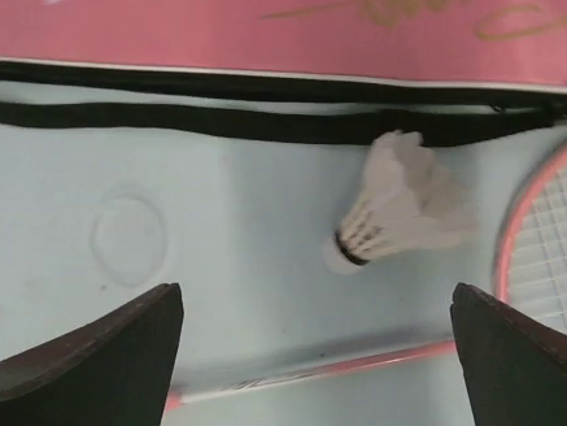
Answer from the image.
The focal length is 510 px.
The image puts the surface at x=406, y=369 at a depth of 0.287 metres.
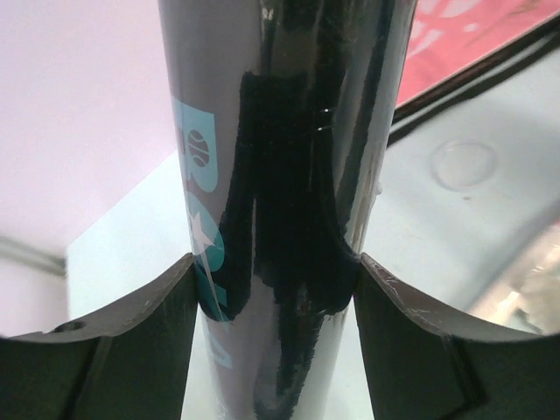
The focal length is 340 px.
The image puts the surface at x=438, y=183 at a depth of 0.381 metres.
